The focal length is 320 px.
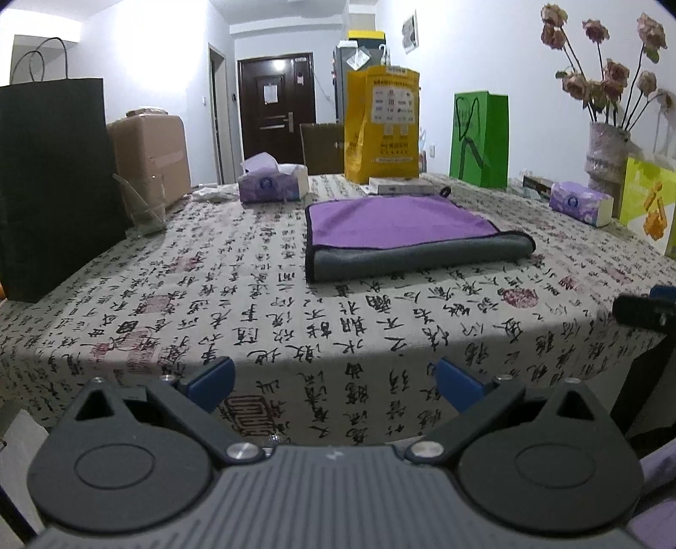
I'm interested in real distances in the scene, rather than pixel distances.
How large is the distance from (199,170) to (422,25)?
97.79 inches

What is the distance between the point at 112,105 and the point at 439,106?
234.5 cm

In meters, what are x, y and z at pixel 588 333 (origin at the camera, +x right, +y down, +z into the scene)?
(0.253, 0.052, 0.239)

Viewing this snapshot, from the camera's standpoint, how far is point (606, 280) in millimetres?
299

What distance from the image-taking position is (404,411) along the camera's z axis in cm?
25.0

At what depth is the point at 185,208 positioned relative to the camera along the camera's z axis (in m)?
0.665

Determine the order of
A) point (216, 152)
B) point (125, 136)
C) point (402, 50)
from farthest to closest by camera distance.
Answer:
point (216, 152) > point (402, 50) > point (125, 136)

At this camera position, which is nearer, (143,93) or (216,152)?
(143,93)

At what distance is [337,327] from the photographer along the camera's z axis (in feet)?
0.831

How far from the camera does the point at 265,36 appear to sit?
12.117 ft

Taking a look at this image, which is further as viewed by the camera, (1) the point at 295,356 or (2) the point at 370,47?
(2) the point at 370,47

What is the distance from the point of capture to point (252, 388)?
225 millimetres

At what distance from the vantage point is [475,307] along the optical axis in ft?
0.882

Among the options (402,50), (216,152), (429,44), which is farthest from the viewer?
(216,152)

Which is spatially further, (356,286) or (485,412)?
(356,286)

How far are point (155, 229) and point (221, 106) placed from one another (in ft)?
13.369

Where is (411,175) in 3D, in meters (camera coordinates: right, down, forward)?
(0.198, -0.283, 0.790)

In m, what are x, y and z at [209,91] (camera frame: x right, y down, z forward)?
(-1.479, -2.218, 2.962)

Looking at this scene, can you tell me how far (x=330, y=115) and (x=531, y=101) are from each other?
4.035m

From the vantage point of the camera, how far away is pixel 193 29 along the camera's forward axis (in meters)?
2.205

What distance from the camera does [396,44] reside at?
7.684 ft

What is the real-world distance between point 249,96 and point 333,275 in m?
5.042

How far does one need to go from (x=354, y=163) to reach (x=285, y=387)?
68.2cm
